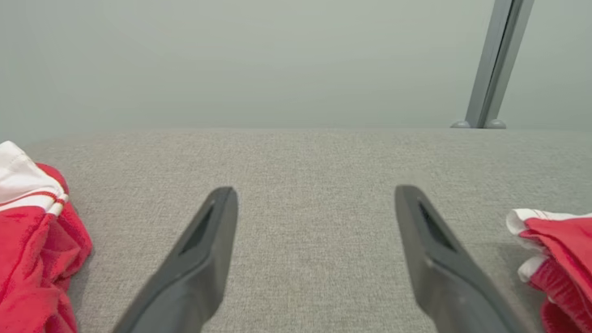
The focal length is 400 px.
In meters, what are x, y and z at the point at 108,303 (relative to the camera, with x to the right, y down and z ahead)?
(-0.111, 0.081, 0.242)

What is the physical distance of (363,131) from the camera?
0.44m

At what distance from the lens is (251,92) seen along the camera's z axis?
0.72m

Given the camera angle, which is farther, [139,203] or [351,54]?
[351,54]

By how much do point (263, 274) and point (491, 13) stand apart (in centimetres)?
61.0

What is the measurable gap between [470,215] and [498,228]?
2.2 cm

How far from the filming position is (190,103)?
2.426 feet

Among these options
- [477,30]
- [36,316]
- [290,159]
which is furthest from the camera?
[477,30]

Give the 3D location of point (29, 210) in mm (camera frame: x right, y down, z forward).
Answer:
(-143, 24, 222)

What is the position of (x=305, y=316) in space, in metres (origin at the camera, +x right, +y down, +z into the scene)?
(0.006, 0.086, 0.226)

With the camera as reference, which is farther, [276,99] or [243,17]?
[276,99]

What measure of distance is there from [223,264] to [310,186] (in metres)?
0.25

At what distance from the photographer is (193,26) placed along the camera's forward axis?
0.67 m

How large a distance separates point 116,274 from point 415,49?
1.929ft

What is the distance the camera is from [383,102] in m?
0.73

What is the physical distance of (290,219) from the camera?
0.30m

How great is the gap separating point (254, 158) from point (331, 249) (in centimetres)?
14.7

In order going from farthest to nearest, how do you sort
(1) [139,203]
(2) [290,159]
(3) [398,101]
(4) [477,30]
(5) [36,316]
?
(3) [398,101] > (4) [477,30] > (2) [290,159] > (1) [139,203] > (5) [36,316]

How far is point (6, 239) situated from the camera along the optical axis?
0.20 m

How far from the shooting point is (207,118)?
754mm

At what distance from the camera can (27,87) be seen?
73.3 centimetres

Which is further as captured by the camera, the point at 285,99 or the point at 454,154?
the point at 285,99

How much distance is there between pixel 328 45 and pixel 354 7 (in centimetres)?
7.4
